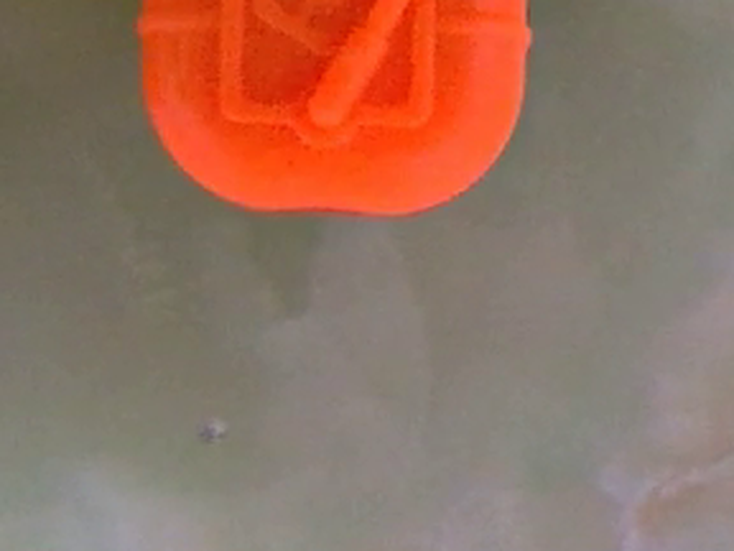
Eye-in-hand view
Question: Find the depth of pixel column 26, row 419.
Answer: 3.9 inches

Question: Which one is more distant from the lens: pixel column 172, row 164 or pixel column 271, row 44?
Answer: pixel column 172, row 164

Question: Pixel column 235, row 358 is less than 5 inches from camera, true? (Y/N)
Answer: Y

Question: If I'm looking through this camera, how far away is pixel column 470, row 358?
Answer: 3.9 inches

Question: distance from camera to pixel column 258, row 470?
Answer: 3.9 inches

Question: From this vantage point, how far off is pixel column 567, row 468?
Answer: 3.9 inches

